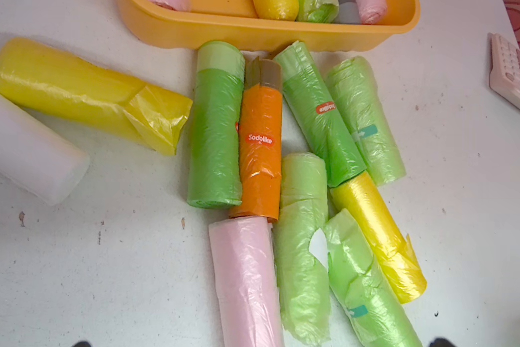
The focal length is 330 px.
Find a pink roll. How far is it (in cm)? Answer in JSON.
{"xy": [240, 241], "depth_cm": 27.2}
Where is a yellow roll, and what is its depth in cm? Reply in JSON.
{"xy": [356, 197], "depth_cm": 33.9}
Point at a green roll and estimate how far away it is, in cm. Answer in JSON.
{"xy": [382, 328], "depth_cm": 30.9}
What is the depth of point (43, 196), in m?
0.239
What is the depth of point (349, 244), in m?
0.312
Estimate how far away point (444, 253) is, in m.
0.419
